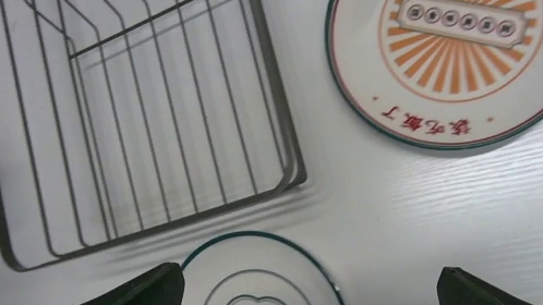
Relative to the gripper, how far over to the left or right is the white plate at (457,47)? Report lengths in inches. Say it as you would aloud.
five inches to the right
